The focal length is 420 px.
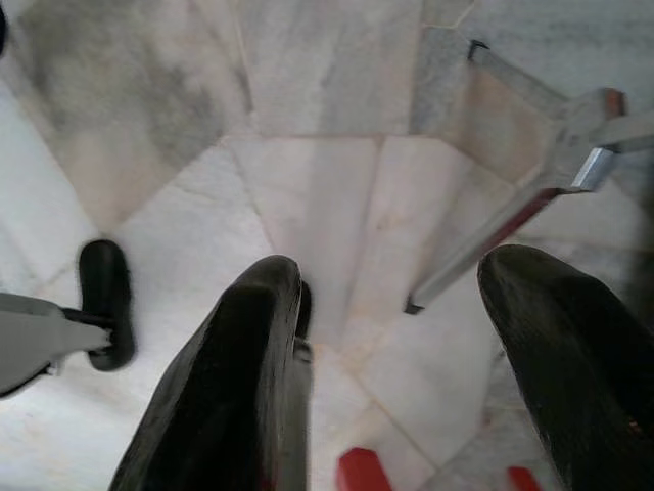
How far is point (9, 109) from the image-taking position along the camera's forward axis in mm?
583

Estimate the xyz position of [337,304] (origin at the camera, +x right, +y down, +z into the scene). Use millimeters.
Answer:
(15, 96, 638)

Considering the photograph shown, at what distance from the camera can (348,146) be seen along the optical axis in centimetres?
61.9

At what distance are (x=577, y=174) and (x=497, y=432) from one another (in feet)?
1.75

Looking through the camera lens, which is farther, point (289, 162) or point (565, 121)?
point (289, 162)

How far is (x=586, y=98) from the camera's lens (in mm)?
323

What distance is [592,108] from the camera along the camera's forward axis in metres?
0.31

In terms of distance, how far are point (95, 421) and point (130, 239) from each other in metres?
0.28

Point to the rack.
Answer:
[510,220]

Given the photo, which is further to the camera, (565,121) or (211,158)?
(211,158)

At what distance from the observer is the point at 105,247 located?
1.938ft

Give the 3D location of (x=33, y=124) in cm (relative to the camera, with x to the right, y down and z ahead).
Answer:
(-42.2, -16.9, 58.6)

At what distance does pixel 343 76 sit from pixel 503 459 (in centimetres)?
66.5

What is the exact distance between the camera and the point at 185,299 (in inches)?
24.30

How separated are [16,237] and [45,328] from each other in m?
0.25

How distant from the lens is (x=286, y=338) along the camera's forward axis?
0.08m

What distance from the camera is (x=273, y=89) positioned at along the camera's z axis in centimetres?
60.4

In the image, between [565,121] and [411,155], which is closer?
[565,121]
